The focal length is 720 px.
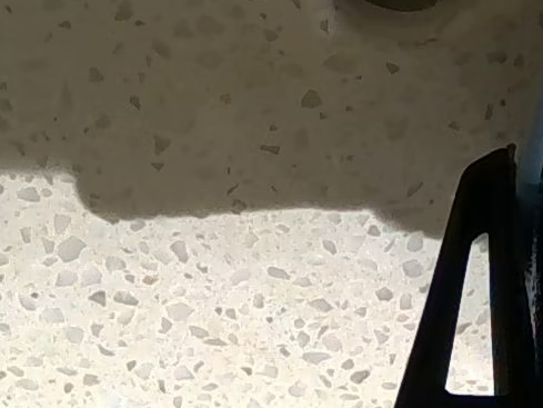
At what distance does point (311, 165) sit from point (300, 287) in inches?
1.16

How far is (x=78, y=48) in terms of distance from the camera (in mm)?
142

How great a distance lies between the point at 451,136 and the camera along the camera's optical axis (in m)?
0.145

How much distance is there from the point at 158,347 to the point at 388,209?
0.061 metres

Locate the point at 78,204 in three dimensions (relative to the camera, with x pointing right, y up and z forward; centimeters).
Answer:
(-3.7, 0.0, 15.6)

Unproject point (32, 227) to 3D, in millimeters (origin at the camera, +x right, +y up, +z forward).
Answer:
(-46, -5, 159)

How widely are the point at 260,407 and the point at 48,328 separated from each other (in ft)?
0.164

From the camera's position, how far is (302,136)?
0.482 feet

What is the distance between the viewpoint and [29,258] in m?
0.163

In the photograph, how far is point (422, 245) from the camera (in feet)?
0.512

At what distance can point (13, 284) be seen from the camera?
166mm

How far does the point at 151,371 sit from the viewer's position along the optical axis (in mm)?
175

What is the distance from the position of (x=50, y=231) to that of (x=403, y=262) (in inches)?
2.85

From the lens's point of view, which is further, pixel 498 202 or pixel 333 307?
pixel 333 307

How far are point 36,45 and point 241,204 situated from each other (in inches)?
1.84

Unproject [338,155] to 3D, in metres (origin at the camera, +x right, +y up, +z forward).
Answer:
(0.014, 0.010, 0.148)

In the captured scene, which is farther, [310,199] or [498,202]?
[310,199]

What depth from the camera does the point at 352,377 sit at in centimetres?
17.3

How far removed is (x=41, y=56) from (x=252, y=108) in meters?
0.038

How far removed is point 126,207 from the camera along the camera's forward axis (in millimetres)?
156
